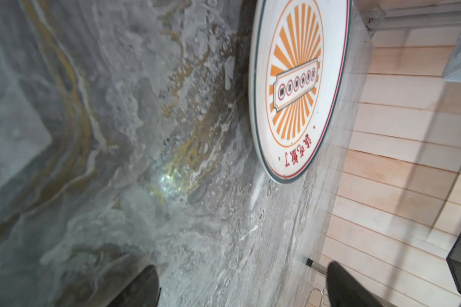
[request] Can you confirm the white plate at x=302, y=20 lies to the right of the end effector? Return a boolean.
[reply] true
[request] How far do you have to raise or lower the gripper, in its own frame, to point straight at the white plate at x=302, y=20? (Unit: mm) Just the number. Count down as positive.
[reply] -110
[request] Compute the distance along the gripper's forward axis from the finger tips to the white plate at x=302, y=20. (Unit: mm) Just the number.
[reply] 120
